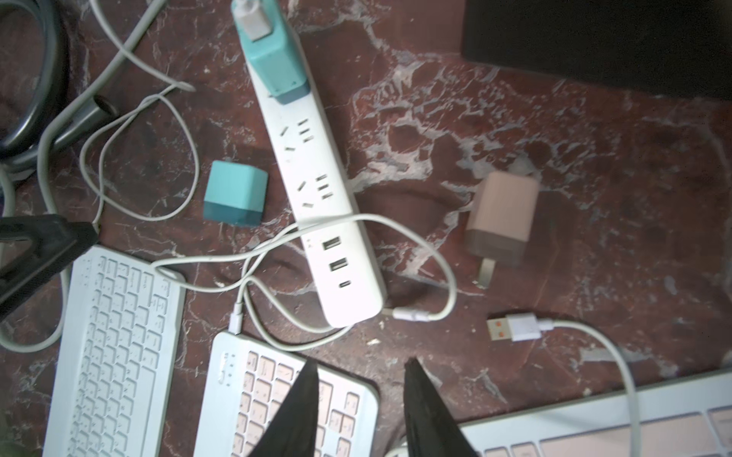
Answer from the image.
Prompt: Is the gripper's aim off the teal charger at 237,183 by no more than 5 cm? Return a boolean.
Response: false

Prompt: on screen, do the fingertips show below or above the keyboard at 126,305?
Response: below

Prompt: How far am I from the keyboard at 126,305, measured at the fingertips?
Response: about 28.3 cm

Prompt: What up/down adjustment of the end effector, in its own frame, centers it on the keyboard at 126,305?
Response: down by 9.3 cm

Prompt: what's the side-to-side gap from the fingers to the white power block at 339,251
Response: left by 1.5 cm

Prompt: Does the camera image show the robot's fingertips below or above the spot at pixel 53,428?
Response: above

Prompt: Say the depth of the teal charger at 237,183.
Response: about 19.9 cm

